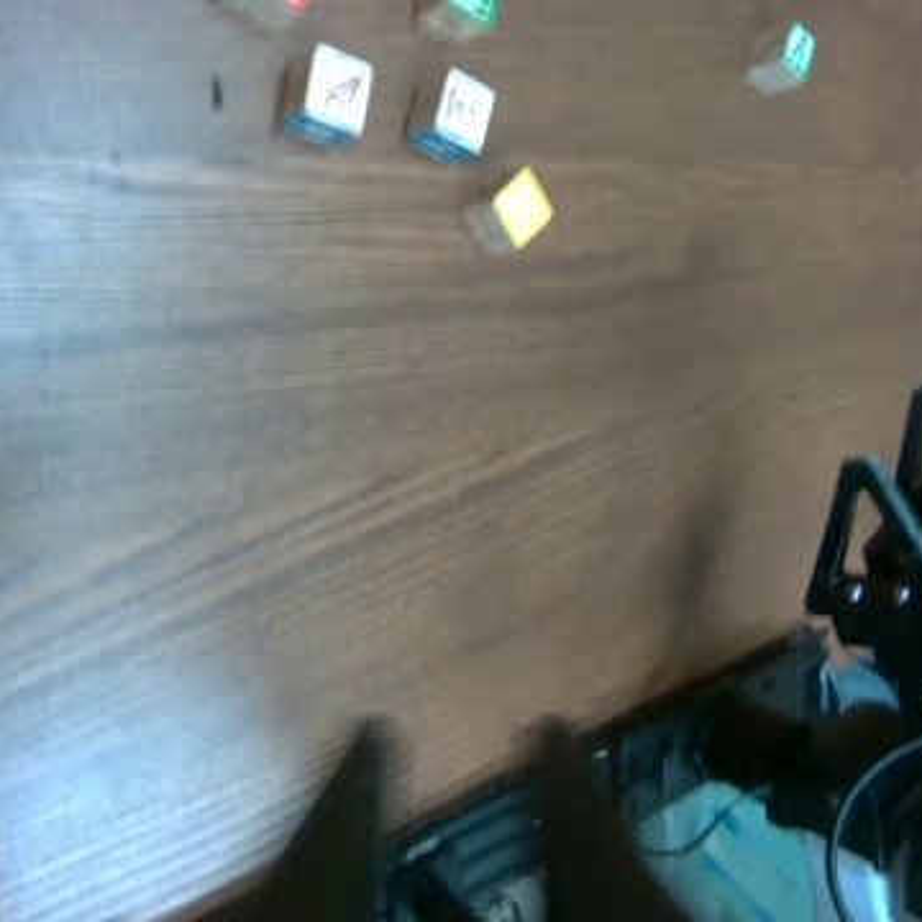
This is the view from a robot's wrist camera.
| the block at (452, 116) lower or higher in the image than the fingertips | higher |
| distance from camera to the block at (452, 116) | 0.411 m |
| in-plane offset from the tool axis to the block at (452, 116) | right: 0.000 m, up: 0.045 m |
